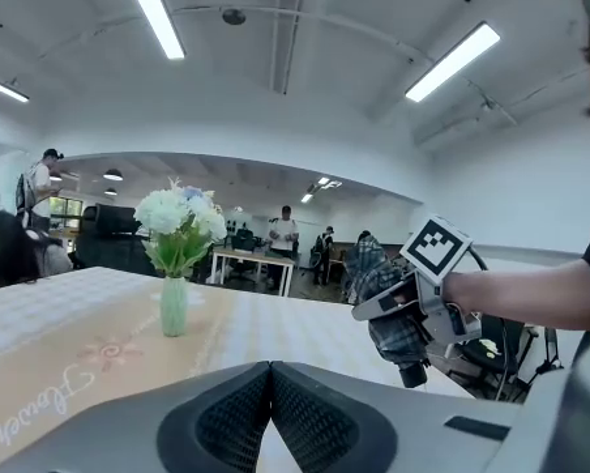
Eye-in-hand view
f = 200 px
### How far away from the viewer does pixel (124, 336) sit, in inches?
Close to 11.5 inches.

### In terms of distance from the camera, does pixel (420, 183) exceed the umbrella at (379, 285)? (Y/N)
Y

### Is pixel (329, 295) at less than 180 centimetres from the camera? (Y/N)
N

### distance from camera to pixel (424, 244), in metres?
Roughly 0.234 metres from the viewpoint.

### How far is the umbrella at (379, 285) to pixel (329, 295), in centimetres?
430.9 centimetres

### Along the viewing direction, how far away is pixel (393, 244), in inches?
The camera is 167.4 inches from pixel (393, 244).

